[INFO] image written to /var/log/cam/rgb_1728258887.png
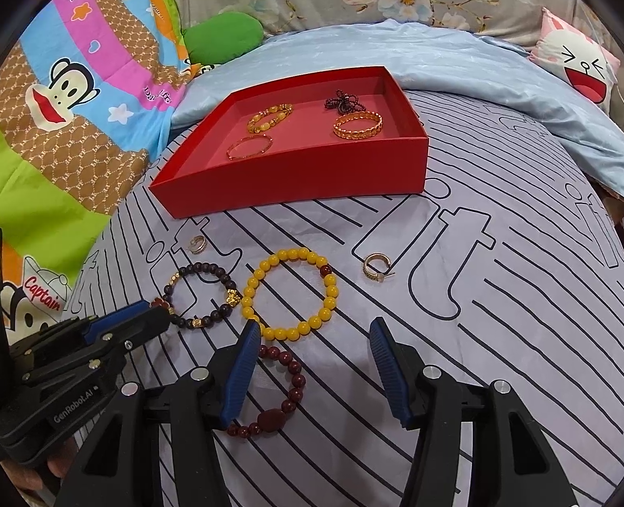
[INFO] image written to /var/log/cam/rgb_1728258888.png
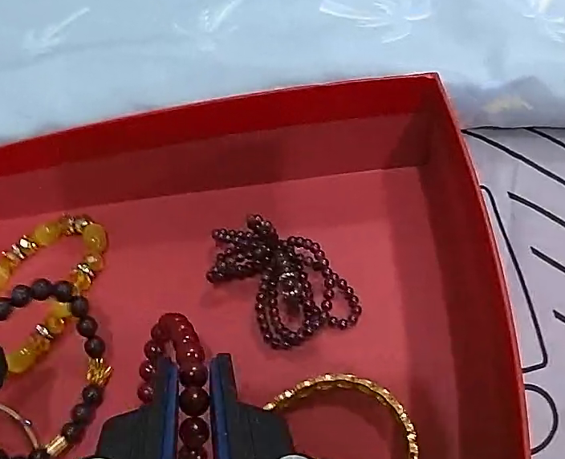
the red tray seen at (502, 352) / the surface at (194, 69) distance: 16 centimeters
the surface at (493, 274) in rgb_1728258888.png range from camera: 12 centimeters
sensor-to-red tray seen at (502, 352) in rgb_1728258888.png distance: 11 centimeters
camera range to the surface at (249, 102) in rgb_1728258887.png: 34 centimeters
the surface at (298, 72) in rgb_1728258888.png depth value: 20 centimeters
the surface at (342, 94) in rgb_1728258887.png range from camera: 29 centimeters
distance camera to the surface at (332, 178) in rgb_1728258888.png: 20 centimeters
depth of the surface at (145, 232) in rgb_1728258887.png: 24 centimeters
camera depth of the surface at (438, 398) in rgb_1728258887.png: 6 centimeters
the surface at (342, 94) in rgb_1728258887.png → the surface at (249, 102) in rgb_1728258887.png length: 15 centimeters
